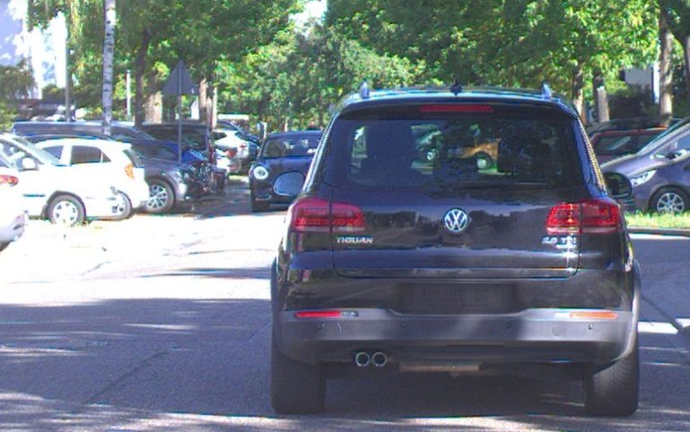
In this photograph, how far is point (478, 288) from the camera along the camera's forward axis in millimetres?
14310

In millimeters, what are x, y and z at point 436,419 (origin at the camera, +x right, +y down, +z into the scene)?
(452, 995, 15167)

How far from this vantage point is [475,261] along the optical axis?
14207 mm

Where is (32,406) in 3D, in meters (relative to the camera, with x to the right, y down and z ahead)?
(-1.62, 0.98, 16.03)

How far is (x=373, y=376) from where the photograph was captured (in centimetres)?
1491

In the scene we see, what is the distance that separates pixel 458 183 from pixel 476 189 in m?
0.09

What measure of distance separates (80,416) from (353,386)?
145 centimetres

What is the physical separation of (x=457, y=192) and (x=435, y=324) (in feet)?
2.04

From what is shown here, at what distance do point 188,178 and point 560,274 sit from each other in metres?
47.2

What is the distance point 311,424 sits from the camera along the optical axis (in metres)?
14.9

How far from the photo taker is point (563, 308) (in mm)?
14295

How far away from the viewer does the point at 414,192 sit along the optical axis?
14343 millimetres

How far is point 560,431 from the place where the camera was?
48.3ft

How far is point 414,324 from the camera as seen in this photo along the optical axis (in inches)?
561

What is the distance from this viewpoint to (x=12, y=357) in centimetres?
1950

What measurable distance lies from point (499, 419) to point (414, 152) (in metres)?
1.61

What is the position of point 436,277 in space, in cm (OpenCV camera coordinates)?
(42, 28, 1422)
